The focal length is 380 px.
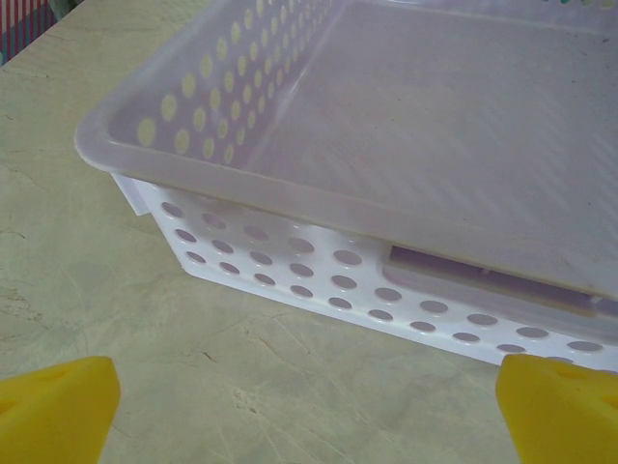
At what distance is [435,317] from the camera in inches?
4.91

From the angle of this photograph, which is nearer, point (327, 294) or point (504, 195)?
point (327, 294)

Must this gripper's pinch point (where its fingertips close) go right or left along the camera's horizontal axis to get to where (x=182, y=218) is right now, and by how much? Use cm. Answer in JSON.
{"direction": "left", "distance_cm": 4.1}

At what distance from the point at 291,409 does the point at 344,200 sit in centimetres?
8.8

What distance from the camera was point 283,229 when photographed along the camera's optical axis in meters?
0.109

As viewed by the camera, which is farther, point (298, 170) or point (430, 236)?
point (298, 170)

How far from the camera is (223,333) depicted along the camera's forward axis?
0.155m

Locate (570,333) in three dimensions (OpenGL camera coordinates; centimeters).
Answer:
(7.4, -2.8, -10.5)

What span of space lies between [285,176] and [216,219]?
9.3cm

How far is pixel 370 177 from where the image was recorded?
207mm

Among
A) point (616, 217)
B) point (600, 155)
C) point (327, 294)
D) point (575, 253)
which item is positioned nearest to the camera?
point (575, 253)

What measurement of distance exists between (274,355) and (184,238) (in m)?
0.057

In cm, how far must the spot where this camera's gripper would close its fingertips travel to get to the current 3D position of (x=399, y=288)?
4.0

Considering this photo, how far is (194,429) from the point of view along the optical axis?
0.133 m

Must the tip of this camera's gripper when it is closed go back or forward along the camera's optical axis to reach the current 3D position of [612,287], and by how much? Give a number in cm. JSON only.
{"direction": "back", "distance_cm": 1.8}

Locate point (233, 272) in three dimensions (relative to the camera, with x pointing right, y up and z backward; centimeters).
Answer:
(-2.8, -1.5, -14.9)

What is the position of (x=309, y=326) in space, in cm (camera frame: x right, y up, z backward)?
(0.2, -3.8, -15.7)

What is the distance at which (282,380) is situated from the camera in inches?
5.67

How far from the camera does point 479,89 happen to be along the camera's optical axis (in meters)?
0.258

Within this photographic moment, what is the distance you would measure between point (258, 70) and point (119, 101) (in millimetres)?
102

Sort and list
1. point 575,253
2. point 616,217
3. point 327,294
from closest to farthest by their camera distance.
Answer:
point 575,253 < point 327,294 < point 616,217

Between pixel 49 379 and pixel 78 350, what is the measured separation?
0.273 ft

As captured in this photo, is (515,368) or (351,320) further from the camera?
(351,320)

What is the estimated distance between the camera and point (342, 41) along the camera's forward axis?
11.79 inches

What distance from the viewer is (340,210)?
88 millimetres

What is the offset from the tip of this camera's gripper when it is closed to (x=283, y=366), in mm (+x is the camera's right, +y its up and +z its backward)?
(-9, -17, -54)

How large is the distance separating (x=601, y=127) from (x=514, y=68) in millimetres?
75
